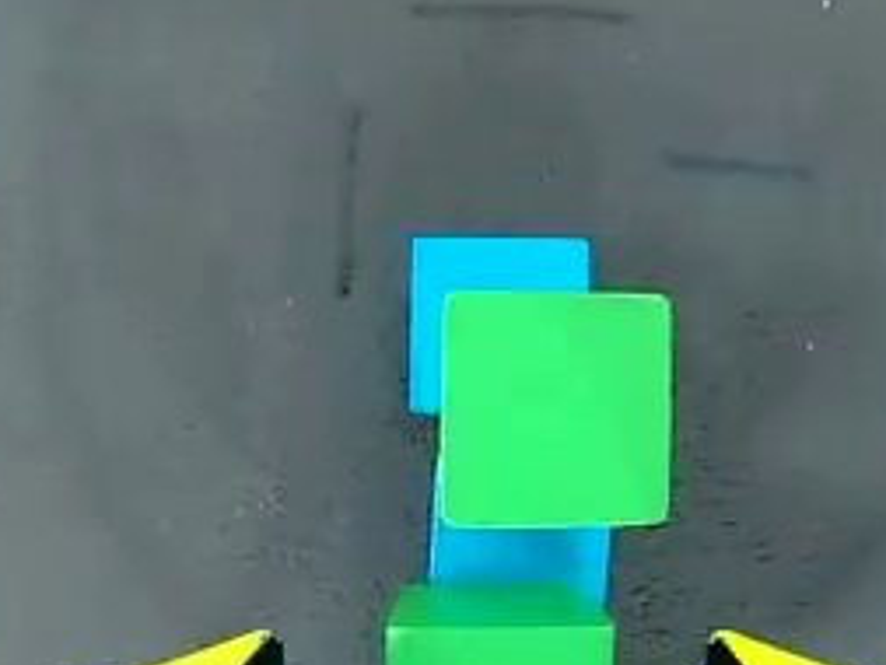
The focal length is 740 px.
The green cube near 555,379 is roughly 29 millimeters across.
